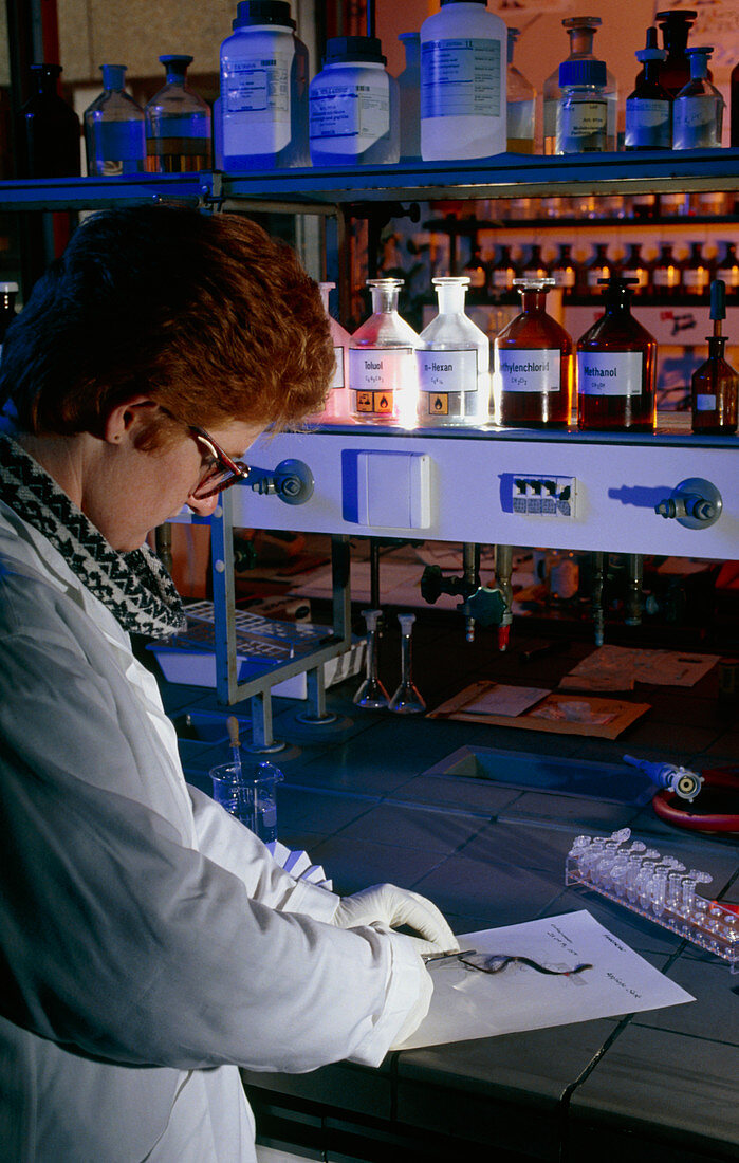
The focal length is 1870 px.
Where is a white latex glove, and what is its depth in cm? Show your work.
Pixel: (396, 916)
Endpoints: (342, 898), (457, 939)
Apparent size = √((457 − 342)² + (939 − 898)²) = 122 px
True size ≈ 11.3 cm
Distance from the camera = focal length × true size ÷ apparent size = 1870 × 11.3 ÷ 122 = 173.2 cm
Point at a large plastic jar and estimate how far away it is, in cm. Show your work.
Pixel: (354, 106)
Endpoints: (353, 36), (354, 164)
Apparent size = √((354 − 353)² + (164 − 36)²) = 128 px
True size ≈ 13.8 cm
Distance from the camera = focal length × true size ÷ apparent size = 1870 × 13.8 ÷ 128 = 201.6 cm
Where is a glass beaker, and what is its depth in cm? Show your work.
Pixel: (250, 795)
Endpoints: (225, 763), (276, 838)
Apparent size = √((276 − 225)² + (838 − 763)²) = 91 px
True size ≈ 9.9 cm
Distance from the camera = focal length × true size ÷ apparent size = 1870 × 9.9 ÷ 91 = 203.4 cm
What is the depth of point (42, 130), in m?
2.344
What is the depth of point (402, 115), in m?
2.101
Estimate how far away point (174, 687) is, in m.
2.516
